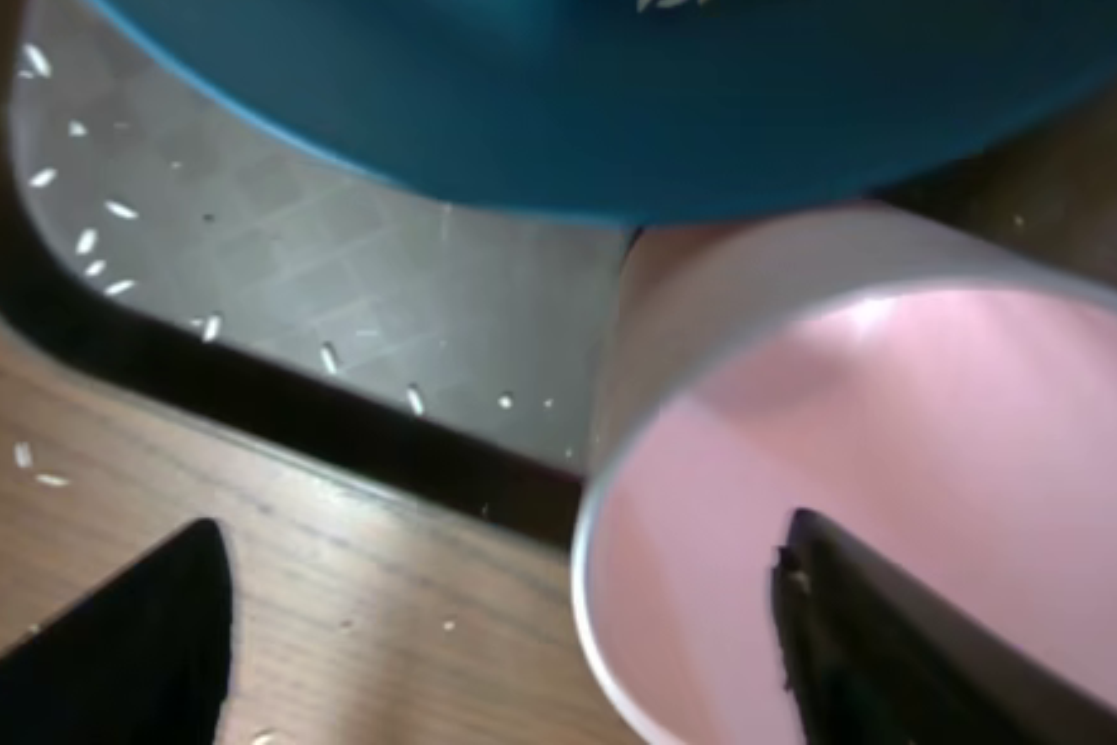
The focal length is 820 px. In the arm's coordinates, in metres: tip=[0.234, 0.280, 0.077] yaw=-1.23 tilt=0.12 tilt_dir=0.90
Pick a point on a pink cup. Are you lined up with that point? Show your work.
Pink cup: at (865, 369)
Where the gripper would land: (518, 318)
Gap right in the picture ~ 0.072 m
Gap up in the picture ~ -0.006 m
Picture right, in the arm's axes = (cos(yaw), sin(yaw)) = (cos(-1.23), sin(-1.23)) = (0.334, -0.942)
Picture up, in the arm's axes = (-sin(yaw), cos(yaw)) = (0.942, 0.334)
Move = gap right * picture right + gap up * picture up = 0.072 * (0.334, -0.942) + (-0.006) * (0.942, 0.334) = (0.018, -0.070) m
Target = tip + move = (0.234, 0.280) + (0.018, -0.070) = (0.252, 0.210) m
Length of the move = sqrt(0.018**2 + (-0.070)**2) = 0.072 m
Lined up (within 0.02 m)? 0.072 >= 0.02, so no
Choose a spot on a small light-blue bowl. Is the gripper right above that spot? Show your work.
Small light-blue bowl: at (524, 99)
Where the gripper would land: (518, 318)
Gap right in the picture ~ 0.002 m
Gap up in the picture ~ 0.049 m
Picture right, in the arm's axes = (cos(yaw), sin(yaw)) = (cos(-1.23), sin(-1.23)) = (0.334, -0.942)
Picture up, in the arm's axes = (-sin(yaw), cos(yaw)) = (0.942, 0.334)
Move = gap right * picture right + gap up * picture up = 0.002 * (0.334, -0.942) + 0.049 * (0.942, 0.334) = (0.047, 0.014) m
Target = tip + move = (0.234, 0.280) + (0.047, 0.014) = (0.281, 0.294) m
Length of the move = sqrt(0.047**2 + 0.014**2) = 0.049 m
Lined up (within 0.02 m)? 0.049 >= 0.02, so no
